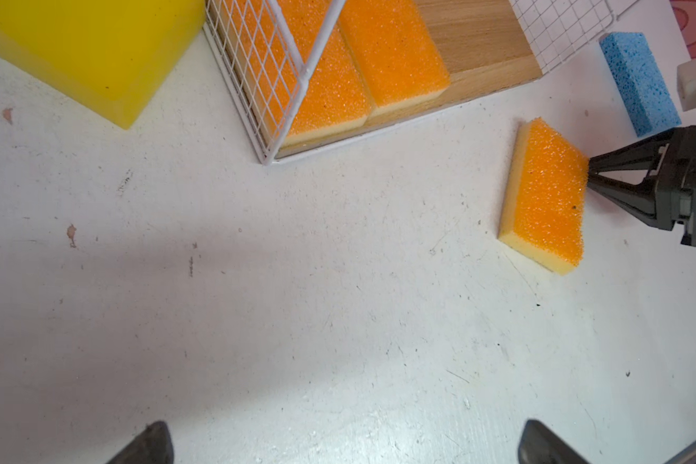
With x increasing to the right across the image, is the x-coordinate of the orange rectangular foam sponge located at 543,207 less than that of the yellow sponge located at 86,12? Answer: no
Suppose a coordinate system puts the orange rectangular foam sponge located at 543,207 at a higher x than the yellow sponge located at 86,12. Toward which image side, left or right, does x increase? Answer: right
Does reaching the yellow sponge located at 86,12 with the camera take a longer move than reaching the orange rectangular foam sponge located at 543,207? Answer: no
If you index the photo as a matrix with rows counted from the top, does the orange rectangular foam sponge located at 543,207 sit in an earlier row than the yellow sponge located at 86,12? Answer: no
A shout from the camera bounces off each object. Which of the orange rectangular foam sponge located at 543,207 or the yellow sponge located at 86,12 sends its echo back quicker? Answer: the yellow sponge
